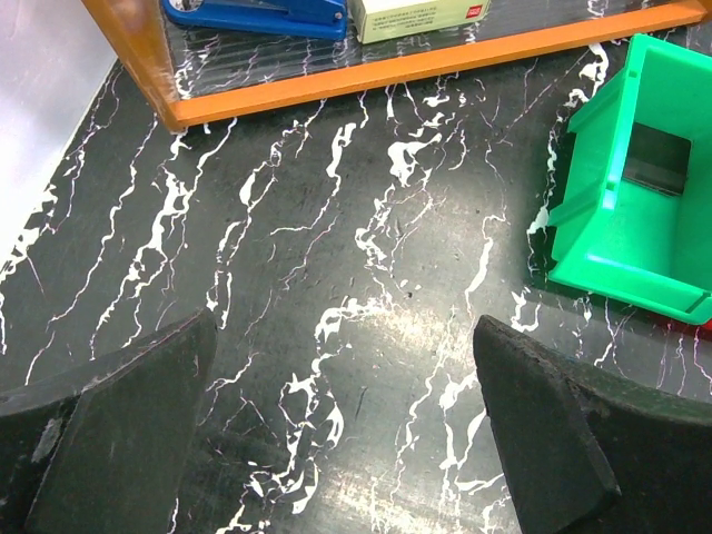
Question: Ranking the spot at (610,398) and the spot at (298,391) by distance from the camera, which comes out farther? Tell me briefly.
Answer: That would be the spot at (298,391).

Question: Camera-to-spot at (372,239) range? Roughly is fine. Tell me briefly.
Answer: Around 0.35 metres.

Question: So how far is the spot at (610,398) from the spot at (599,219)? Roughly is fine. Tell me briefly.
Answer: Roughly 0.25 metres.

